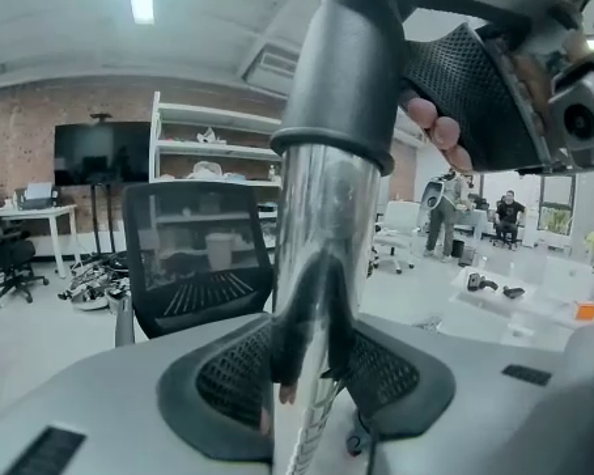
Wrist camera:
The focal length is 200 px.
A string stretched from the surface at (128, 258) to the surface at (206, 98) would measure 3.1 metres.
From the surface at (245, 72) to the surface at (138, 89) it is 1.7 metres.
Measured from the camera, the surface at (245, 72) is 2.6 metres away.
